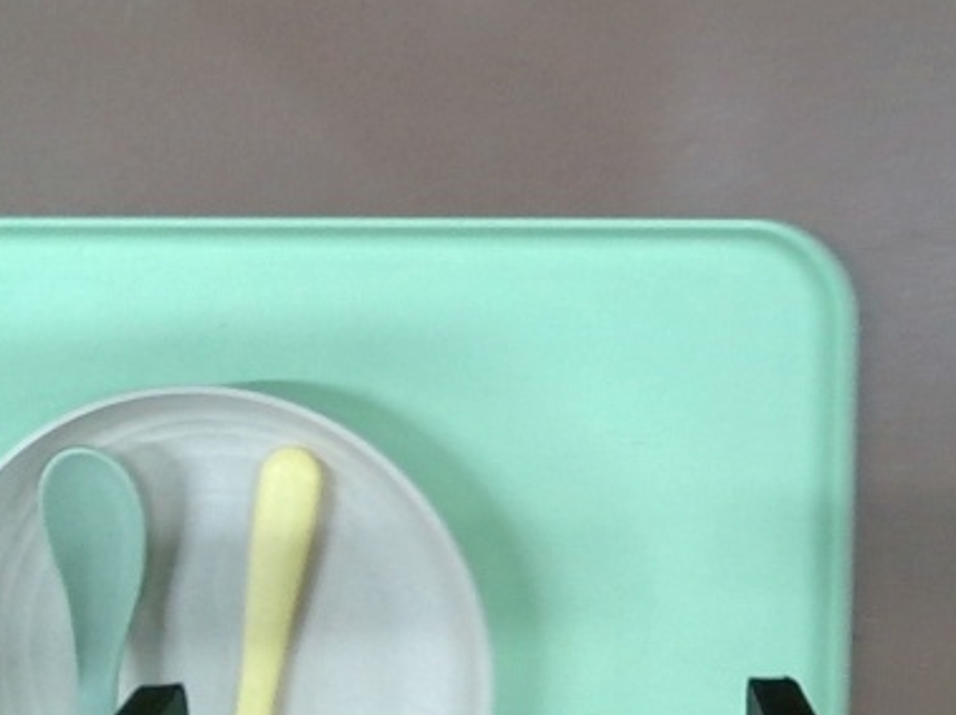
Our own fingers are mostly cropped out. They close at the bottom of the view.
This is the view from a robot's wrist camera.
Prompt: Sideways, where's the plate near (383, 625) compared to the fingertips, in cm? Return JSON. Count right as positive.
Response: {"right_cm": -4.2}

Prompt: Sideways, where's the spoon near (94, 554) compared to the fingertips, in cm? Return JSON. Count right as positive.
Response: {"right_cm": -14.1}

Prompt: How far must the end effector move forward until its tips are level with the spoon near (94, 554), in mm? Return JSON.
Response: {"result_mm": 175}

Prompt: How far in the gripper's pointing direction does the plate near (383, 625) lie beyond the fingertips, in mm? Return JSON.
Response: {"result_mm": 179}

